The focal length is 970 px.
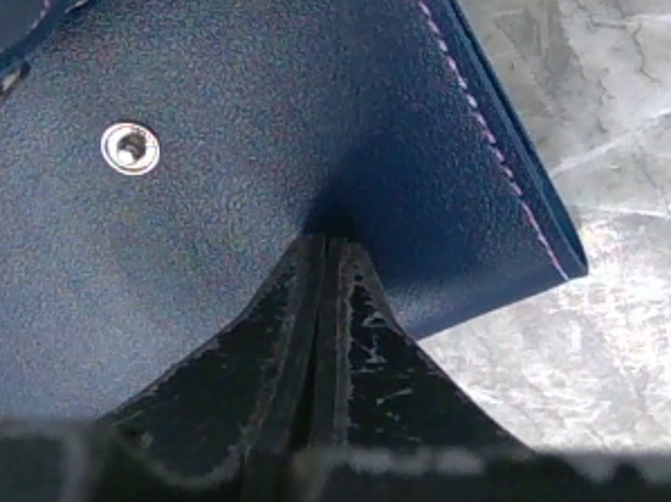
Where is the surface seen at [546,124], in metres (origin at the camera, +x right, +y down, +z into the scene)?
(0.033, -0.020, 0.150)

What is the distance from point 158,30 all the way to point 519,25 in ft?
0.175

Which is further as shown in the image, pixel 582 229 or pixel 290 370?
pixel 582 229

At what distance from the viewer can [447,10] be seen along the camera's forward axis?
128mm

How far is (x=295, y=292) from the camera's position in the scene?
118 mm

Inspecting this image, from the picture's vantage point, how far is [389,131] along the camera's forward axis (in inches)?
5.46

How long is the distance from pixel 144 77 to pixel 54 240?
32mm

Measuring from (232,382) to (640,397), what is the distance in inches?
4.01

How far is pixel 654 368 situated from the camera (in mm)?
167

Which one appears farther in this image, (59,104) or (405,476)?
(59,104)

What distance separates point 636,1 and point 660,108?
1.7 centimetres

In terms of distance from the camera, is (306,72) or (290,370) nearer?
(290,370)

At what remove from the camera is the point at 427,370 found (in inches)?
3.71

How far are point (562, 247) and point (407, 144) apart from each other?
0.093 ft

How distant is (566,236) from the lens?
0.478ft

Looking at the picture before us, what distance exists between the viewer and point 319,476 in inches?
1.37

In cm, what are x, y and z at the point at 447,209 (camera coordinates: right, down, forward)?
(1.7, -0.6, 14.3)

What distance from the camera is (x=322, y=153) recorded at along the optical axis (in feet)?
0.465

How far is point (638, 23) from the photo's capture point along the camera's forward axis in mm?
140

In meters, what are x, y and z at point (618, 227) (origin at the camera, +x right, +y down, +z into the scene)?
(0.046, -0.004, 0.156)

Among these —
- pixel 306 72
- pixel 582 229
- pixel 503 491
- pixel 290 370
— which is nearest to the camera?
pixel 503 491

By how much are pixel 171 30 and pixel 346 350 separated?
0.060 m

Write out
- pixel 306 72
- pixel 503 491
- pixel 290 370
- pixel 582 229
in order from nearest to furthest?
pixel 503 491 → pixel 290 370 → pixel 306 72 → pixel 582 229
